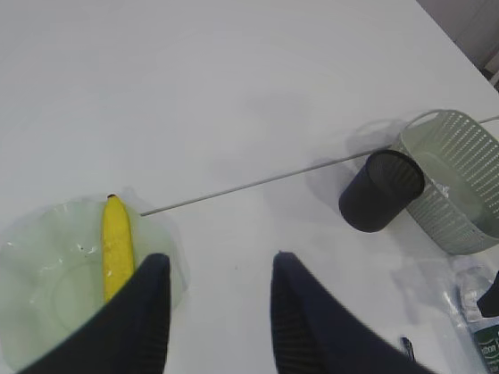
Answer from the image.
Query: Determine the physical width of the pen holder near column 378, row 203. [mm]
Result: It's about 80 mm across.
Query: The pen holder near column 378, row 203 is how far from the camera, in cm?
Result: Estimated at 60.2 cm.
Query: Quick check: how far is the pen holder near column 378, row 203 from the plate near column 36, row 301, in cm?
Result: Around 45.9 cm, point to point.
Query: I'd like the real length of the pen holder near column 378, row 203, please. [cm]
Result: Best guess, 13.0 cm.
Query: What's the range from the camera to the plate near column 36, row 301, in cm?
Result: It's about 53.3 cm away.
